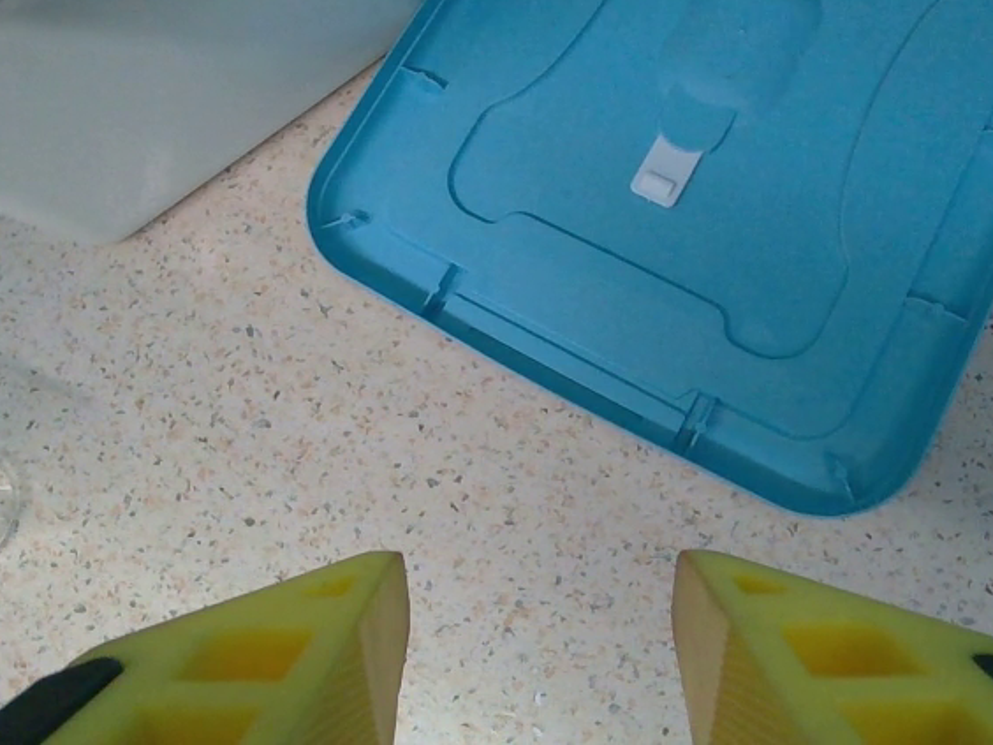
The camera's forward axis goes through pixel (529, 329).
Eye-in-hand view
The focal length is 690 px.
Operator: Give me the position of the lid, taking the gripper's closed fingertip point as the reference, in m along the camera axes (x right, y down, z forward).
Robot: (0.073, -0.099, 0.175)
